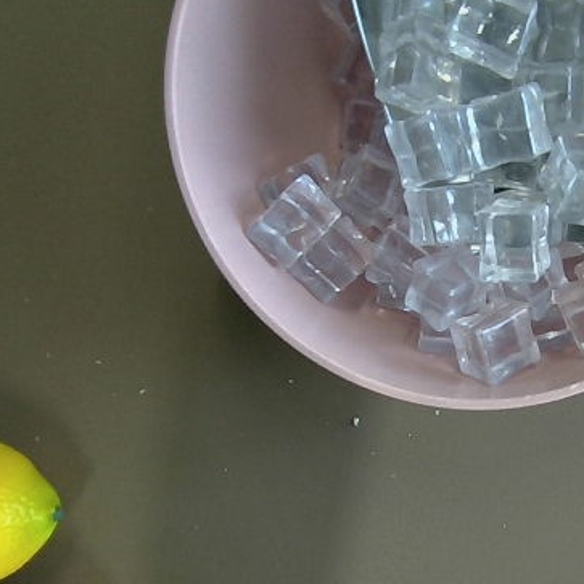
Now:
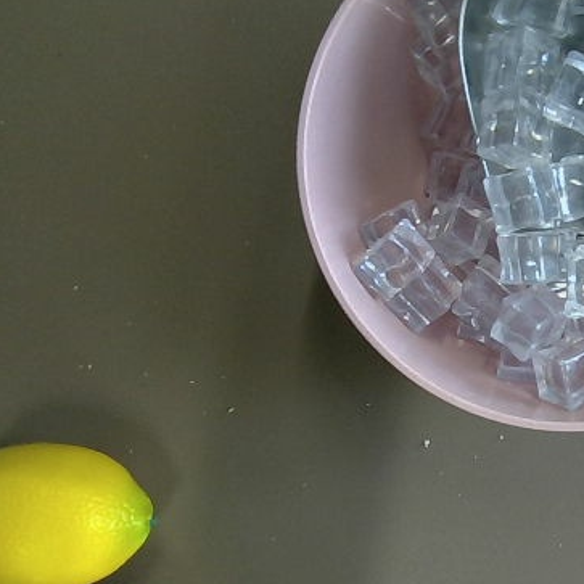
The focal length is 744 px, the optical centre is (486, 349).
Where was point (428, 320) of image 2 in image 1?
[339, 289]
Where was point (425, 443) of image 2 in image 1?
[354, 421]
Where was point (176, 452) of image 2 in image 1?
[85, 438]
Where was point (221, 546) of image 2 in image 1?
[139, 537]
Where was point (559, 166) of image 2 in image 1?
[467, 108]
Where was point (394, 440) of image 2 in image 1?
[321, 418]
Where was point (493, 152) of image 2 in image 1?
[394, 94]
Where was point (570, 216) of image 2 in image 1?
[483, 166]
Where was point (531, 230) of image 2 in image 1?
[442, 184]
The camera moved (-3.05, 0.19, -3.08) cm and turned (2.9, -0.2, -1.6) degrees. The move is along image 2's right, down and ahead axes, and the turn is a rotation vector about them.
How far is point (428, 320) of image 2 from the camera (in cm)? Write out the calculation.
Same point in image 1: (339, 289)
Lens distortion: small
With the camera's turn undone = (339, 289) rotated by (-2.9, 0.2, 1.6) degrees = (343, 323)
Parallax in x = 343 − 428 = -85 px
Pixels from centre = 343 − 486 = -143 px
Depth = (focal length × move right − pixels from centre × move ahead) ÷ parallax = (744 × (-3.05) − (-143) × (-3.08)) ÷ (-85) = (-2269.2 − 440.44) ÷ (-85) = -2709.64 ÷ (-85) = 31.9 cm
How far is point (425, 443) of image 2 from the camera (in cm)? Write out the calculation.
Same point in image 1: (354, 421)
Lens distortion: small
With the camera's turn undone = (354, 421) rotated by (-2.9, 0.2, 1.6) degrees = (353, 455)
Parallax in x = 353 − 425 = -72 px
Pixels from centre = 353 − 486 = -133 px
Depth = (focal length × move right − pixels from centre × move ahead) ÷ parallax = (744 × (-3.05) − (-133) × (-3.08)) ÷ (-72) = (-2269.2 − 409.64) ÷ (-72) = -2678.84 ÷ (-72) = 37.2 cm
